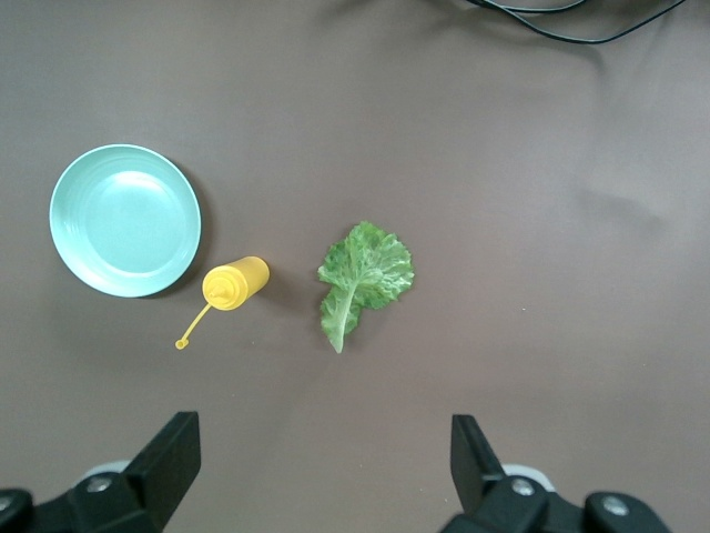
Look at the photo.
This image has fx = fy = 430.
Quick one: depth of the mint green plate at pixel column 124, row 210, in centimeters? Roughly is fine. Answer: 58cm
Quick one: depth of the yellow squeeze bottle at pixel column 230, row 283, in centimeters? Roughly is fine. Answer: 44cm
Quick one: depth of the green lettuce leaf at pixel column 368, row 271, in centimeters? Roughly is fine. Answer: 57cm
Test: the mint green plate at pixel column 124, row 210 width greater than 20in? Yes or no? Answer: No
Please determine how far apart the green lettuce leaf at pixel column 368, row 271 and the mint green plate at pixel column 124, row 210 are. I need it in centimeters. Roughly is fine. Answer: 34cm
